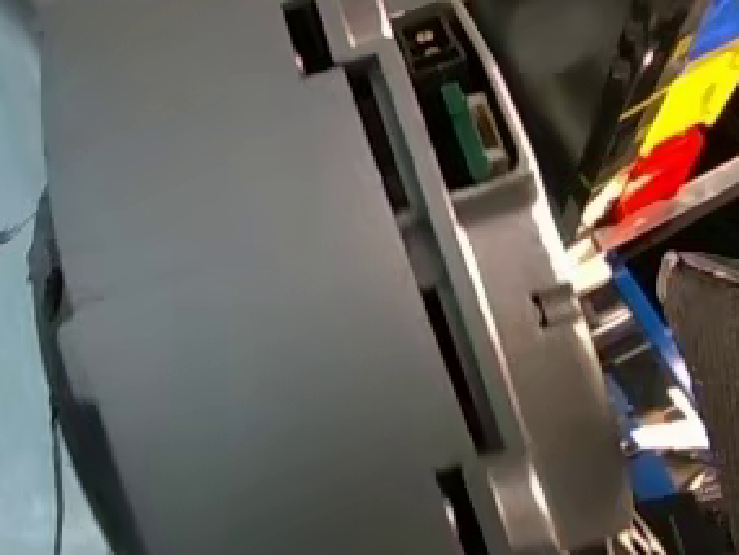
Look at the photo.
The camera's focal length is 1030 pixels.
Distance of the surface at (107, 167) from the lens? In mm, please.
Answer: Maybe 91mm.
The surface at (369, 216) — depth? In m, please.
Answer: The camera is 0.087m from the surface at (369, 216).
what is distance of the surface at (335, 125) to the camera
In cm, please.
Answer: It's about 8.9cm away.
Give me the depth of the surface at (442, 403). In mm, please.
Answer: Approximately 87mm.
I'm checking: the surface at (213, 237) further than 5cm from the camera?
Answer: Yes
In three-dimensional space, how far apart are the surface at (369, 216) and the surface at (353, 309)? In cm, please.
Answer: The distance is about 0.8cm.
